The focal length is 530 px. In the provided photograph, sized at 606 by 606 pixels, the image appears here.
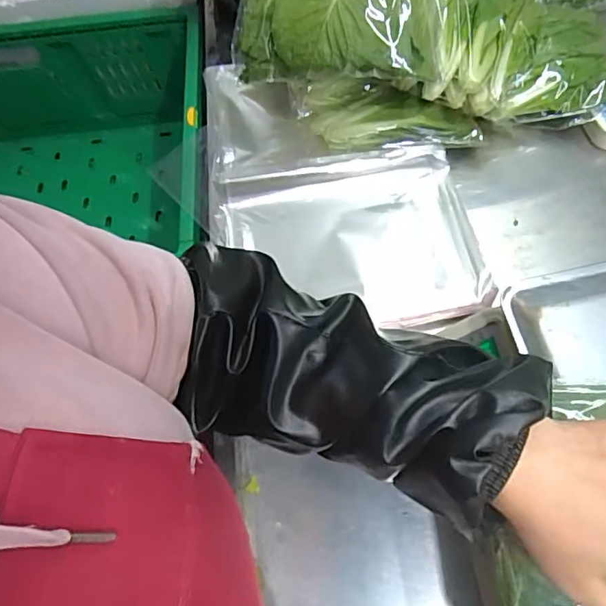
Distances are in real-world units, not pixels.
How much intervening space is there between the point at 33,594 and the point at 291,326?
0.158m

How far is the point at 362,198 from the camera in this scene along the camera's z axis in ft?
1.861

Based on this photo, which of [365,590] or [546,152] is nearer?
[365,590]

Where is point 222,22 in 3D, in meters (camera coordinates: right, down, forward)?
(-0.107, -0.383, 0.698)

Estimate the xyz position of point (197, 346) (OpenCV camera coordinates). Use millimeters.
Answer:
(-58, 22, 309)

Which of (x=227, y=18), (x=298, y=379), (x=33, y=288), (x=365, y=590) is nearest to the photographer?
(x=33, y=288)

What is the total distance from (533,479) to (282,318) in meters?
0.159

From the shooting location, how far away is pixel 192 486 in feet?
0.882

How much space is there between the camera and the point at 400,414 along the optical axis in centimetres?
29.3

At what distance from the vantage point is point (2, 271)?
229 mm

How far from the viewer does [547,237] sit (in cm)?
54.3

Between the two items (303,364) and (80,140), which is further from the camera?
(80,140)

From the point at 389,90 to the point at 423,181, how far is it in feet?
0.345

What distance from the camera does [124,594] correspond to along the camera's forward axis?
22.6 centimetres

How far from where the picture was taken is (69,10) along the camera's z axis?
697mm

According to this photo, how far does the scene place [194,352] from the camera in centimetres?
31.1

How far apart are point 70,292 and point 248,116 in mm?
433

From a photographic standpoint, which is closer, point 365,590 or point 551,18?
point 365,590

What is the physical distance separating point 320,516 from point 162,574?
0.836 feet

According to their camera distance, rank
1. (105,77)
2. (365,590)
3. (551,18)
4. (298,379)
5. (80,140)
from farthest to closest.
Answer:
(80,140), (105,77), (551,18), (365,590), (298,379)

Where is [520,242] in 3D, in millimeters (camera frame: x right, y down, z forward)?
(232, -67, 543)

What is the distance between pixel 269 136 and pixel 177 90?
292mm

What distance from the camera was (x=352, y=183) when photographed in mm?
568
